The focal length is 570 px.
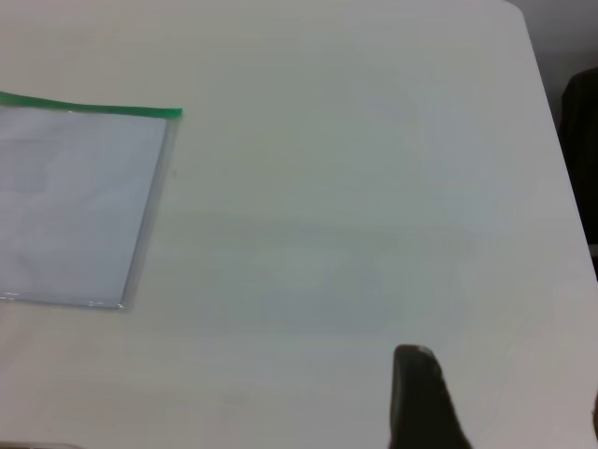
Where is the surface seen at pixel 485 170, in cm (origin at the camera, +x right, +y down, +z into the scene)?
(18.3, -5.6, 54.7)

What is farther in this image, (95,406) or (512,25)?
(512,25)

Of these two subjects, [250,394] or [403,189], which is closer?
[250,394]

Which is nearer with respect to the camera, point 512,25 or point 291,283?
point 291,283

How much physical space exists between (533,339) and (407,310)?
101 mm

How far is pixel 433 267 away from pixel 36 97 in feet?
1.386

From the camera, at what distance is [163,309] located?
464 mm

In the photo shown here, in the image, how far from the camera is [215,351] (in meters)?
0.447

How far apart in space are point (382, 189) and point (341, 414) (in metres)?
0.211

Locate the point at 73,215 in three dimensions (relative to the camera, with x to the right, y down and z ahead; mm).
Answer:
(-195, -12, 507)

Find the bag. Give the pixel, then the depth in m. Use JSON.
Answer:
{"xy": [75, 196], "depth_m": 0.518}

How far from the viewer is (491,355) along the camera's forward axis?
45.1 centimetres

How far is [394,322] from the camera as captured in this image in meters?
0.463

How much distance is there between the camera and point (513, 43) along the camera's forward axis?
2.109 ft

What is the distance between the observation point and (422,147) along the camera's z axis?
56.0cm

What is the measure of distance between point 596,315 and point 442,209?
153mm

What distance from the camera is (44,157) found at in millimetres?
539

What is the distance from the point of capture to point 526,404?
0.432 meters
